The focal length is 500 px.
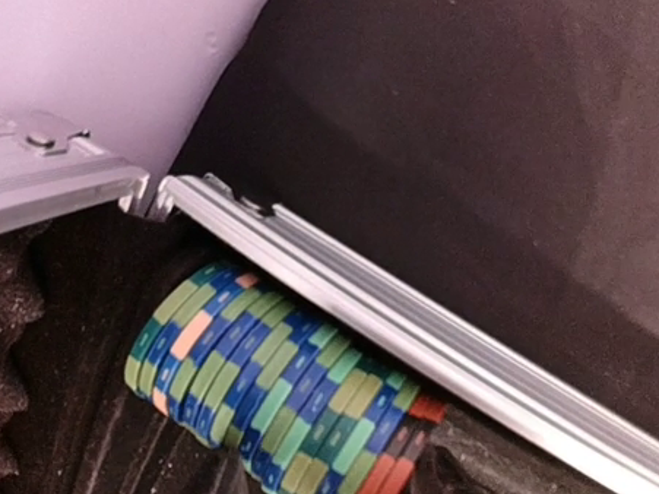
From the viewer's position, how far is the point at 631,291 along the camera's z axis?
0.10 m

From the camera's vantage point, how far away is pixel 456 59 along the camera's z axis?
0.11m

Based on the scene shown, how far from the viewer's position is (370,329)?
0.09 meters

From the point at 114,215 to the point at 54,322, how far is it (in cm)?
3.5

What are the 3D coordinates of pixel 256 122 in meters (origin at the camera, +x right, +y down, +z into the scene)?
(-0.019, -0.032, 0.125)

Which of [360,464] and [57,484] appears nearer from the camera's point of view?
[360,464]

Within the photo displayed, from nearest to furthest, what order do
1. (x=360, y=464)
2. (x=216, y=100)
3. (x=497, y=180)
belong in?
(x=360, y=464) → (x=497, y=180) → (x=216, y=100)

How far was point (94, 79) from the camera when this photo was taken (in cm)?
10.8

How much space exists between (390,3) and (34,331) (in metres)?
0.12

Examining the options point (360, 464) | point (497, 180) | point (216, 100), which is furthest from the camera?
point (216, 100)

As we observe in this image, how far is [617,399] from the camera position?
10.7 centimetres

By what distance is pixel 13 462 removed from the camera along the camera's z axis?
12.4 cm

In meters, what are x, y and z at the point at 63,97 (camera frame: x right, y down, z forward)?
(-0.063, -0.035, 0.103)

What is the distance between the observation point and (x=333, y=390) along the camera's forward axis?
0.09 m

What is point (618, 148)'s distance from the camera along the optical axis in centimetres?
9.7

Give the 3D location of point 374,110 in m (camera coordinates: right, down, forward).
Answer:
(0.011, -0.032, 0.114)

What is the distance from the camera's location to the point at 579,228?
0.10 m

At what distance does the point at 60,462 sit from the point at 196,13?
132mm

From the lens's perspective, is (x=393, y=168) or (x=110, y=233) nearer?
(x=110, y=233)

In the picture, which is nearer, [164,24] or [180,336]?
[180,336]

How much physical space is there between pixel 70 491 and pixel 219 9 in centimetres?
14.8

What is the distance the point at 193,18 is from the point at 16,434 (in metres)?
0.13

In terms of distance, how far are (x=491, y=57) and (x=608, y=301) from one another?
6.3 cm
